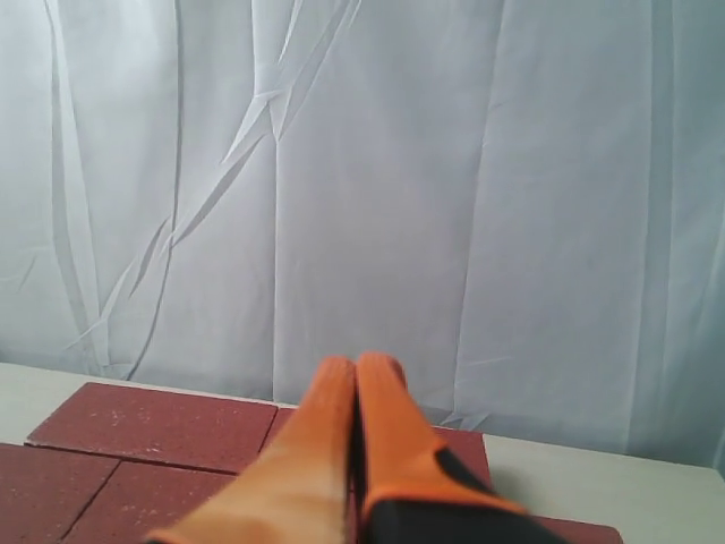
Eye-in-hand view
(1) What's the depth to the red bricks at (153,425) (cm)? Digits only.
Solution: 60.6
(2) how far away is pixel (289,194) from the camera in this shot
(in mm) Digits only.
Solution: 687
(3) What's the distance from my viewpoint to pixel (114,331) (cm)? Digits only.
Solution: 78.9
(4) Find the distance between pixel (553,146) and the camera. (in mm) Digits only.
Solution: 621
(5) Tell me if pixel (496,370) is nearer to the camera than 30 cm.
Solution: no
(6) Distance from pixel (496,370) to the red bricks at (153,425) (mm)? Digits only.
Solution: 410
